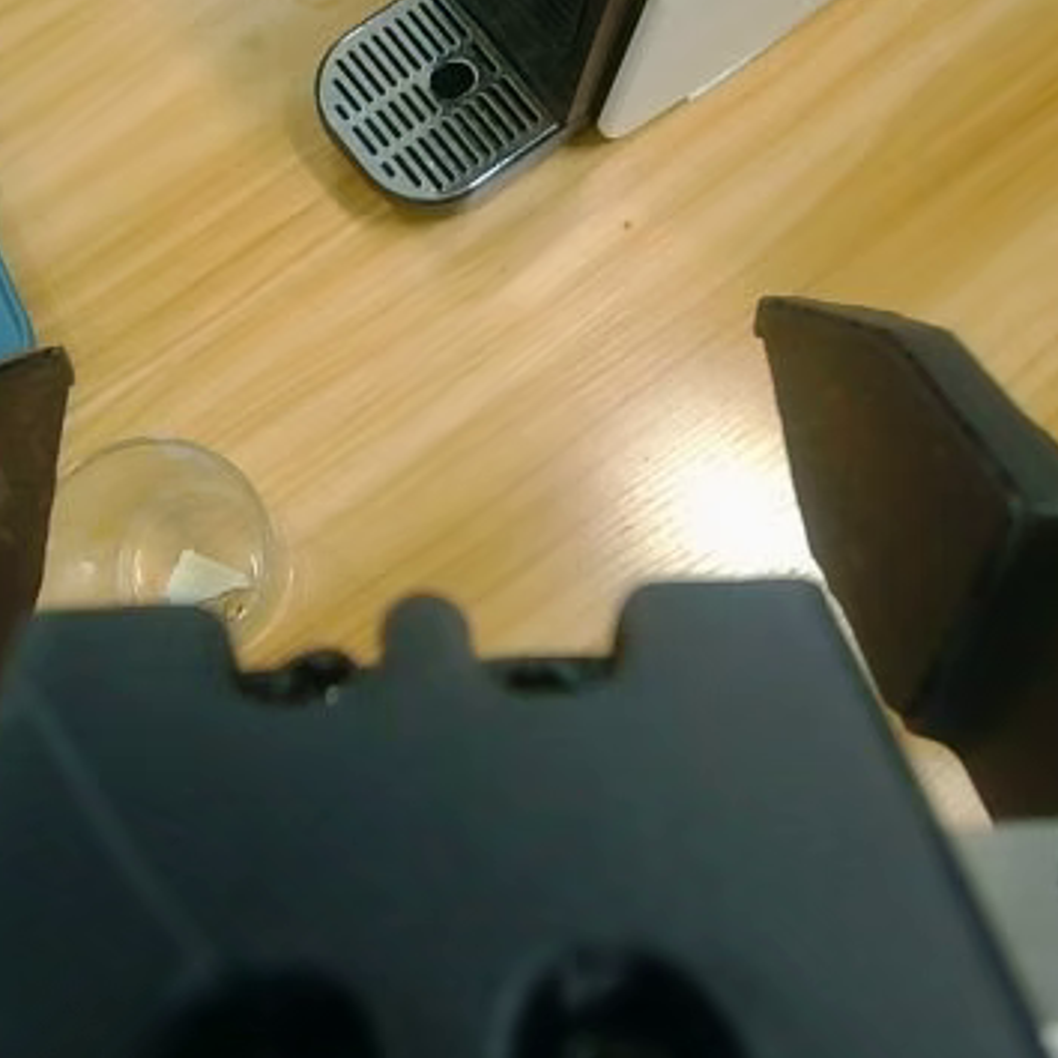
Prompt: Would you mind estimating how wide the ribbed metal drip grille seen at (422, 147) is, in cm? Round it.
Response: 7 centimetres.

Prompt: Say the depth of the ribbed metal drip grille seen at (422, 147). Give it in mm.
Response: 347 millimetres.

